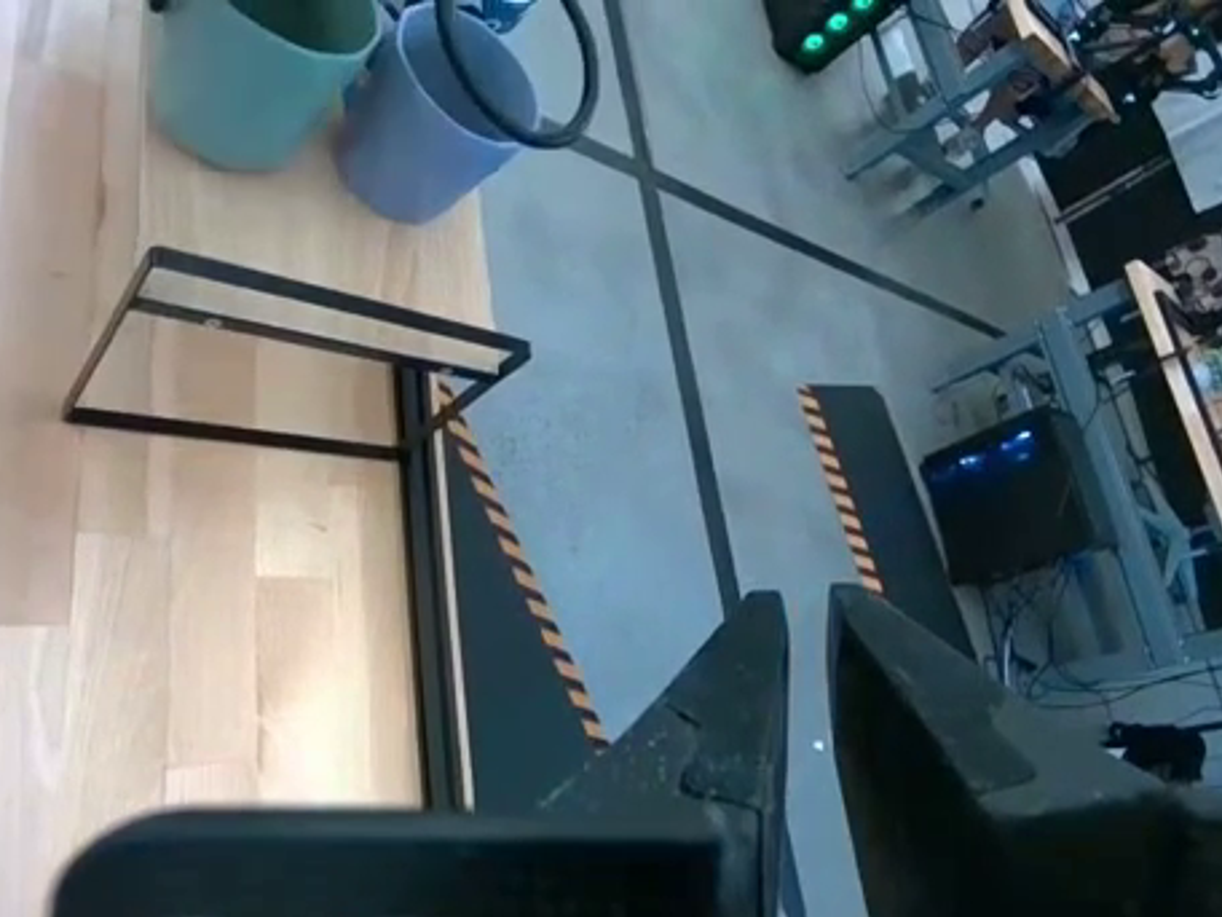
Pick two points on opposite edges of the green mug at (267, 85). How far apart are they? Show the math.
Physical size: about 10.1 cm
Edges: (151, 85), (344, 85)
Size in pixels = 344 - 151 = 193 px
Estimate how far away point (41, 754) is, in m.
0.44
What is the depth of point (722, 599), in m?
2.08
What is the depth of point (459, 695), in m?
0.59
